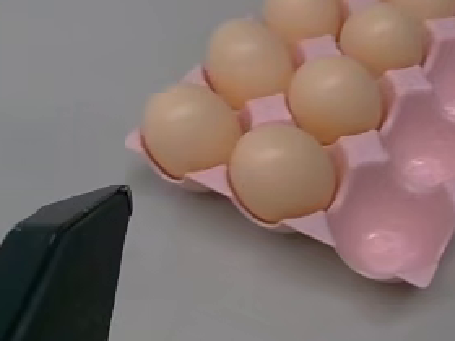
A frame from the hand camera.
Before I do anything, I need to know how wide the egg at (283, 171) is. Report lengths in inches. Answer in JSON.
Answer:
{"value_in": 1.5}
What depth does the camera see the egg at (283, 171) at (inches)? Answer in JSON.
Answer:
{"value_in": 9.2}
